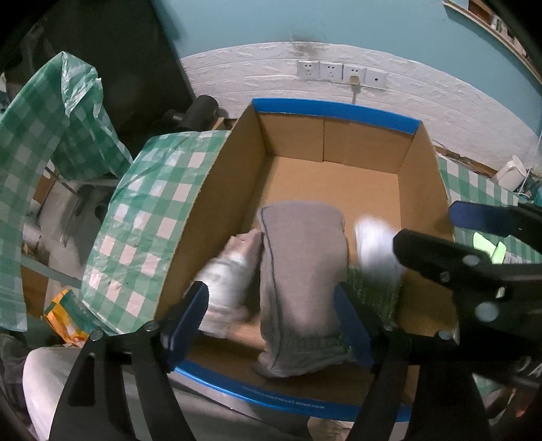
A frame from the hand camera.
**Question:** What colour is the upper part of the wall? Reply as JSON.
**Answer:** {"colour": "blue"}

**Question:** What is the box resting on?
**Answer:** It is on a table covered with a checked cloth.

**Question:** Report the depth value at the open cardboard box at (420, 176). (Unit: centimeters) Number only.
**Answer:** 19.4

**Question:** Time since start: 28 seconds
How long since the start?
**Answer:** 28 seconds

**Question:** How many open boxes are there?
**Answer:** There is one open box.

